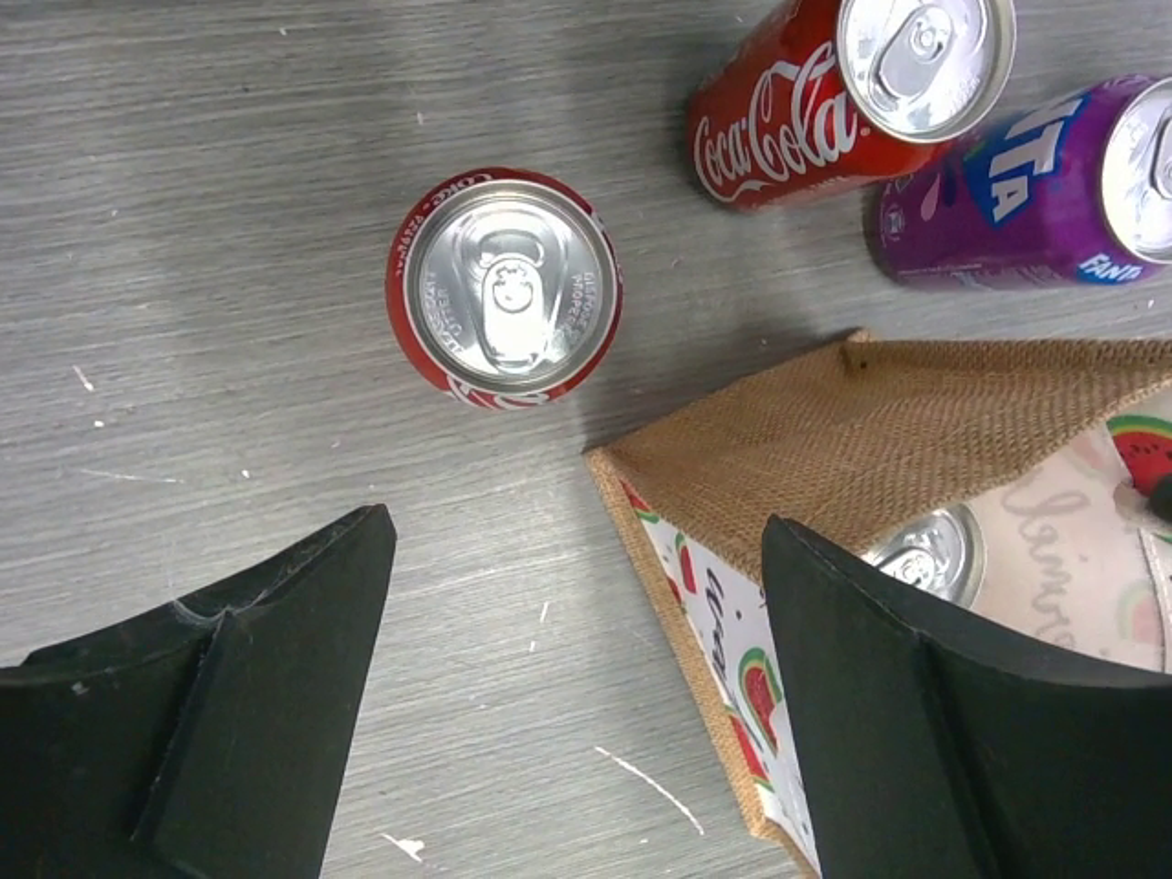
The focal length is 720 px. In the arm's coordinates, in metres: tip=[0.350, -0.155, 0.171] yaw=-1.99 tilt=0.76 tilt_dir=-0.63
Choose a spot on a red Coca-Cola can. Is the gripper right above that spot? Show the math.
Red Coca-Cola can: at (839, 96)
Where the gripper would land: (506, 428)
Error right in the image ≈ 0.080 m
Error up in the image ≈ 0.105 m
Image right, in the arm's axes = (cos(yaw), sin(yaw)) = (cos(-1.99), sin(-1.99)) = (-0.407, -0.913)
Image up, in the arm's axes = (-sin(yaw), cos(yaw)) = (0.913, -0.407)
Move = error right × image right + error up × image up = 0.080 × (-0.407, -0.913) + 0.105 × (0.913, -0.407) = (0.063, -0.116) m
Target = tip + move = (0.350, -0.155) + (0.063, -0.116) = (0.413, -0.271) m
Length of the move = √(0.063² + (-0.116)²) = 0.132 m
Lined up (within 0.02 m)? 0.132 ≥ 0.02, so no
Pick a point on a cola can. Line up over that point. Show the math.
Cola can: at (502, 270)
Where the gripper would land: (506, 428)
Error right in the image ≈ -0.011 m
Error up in the image ≈ 0.055 m
Image right, in the arm's axes = (cos(yaw), sin(yaw)) = (cos(-1.99), sin(-1.99)) = (-0.407, -0.913)
Image up, in the arm's axes = (-sin(yaw), cos(yaw)) = (0.913, -0.407)
Move = error right × image right + error up × image up = -0.011 × (-0.407, -0.913) + 0.055 × (0.913, -0.407) = (0.055, -0.012) m
Target = tip + move = (0.350, -0.155) + (0.055, -0.012) = (0.405, -0.167) m
Length of the move = √(0.055² + (-0.012)²) = 0.056 m
Lined up before moving (within 0.02 m)? 0.056 ≥ 0.02, so no
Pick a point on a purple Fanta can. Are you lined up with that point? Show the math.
Purple Fanta can: at (1052, 196)
Where the gripper would land: (506, 428)
Error right in the image ≈ 0.160 m
Error up in the image ≈ 0.085 m
Image right, in the arm's axes = (cos(yaw), sin(yaw)) = (cos(-1.99), sin(-1.99)) = (-0.407, -0.913)
Image up, in the arm's axes = (-sin(yaw), cos(yaw)) = (0.913, -0.407)
Move = error right × image right + error up × image up = 0.160 × (-0.407, -0.913) + 0.085 × (0.913, -0.407) = (0.012, -0.181) m
Target = tip + move = (0.350, -0.155) + (0.012, -0.181) = (0.362, -0.336) m
Length of the move = √(0.012² + (-0.181)²) = 0.181 m
Lined up (within 0.02 m)? 0.181 ≥ 0.02, so no
